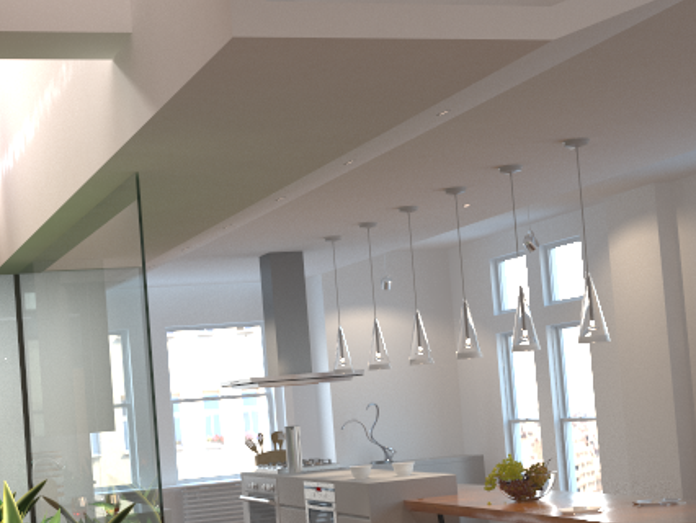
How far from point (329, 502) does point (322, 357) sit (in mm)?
4064

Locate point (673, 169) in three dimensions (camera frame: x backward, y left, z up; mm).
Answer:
(-9686, -2170, 612)

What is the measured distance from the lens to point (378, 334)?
9689 mm

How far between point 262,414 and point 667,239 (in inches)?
196

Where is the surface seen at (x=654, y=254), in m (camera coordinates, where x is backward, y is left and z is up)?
(-10.33, -2.18, 0.05)

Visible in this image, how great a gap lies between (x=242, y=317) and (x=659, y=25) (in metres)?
9.23

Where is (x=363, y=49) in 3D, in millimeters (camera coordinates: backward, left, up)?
(-3790, -40, 548)

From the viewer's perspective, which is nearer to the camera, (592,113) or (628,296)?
(592,113)

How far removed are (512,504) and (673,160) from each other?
2.65m

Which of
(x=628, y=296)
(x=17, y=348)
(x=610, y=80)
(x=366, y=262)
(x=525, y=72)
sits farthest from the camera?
(x=366, y=262)

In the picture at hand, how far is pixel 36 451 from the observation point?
8300 mm

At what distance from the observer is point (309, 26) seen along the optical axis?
3.62 meters

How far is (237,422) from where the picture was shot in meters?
13.8

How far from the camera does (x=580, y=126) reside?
22.0ft

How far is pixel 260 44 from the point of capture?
3.65 metres

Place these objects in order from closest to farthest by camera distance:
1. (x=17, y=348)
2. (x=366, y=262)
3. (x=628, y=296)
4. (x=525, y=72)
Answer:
(x=525, y=72) < (x=17, y=348) < (x=628, y=296) < (x=366, y=262)

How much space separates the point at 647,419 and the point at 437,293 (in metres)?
3.76

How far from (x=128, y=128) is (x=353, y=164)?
85.2 inches

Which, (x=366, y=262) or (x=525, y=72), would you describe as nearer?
(x=525, y=72)

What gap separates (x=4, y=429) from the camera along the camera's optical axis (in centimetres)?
861

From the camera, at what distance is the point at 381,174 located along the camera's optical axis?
301 inches

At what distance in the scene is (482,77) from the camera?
425 centimetres

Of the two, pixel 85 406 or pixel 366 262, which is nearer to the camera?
pixel 85 406
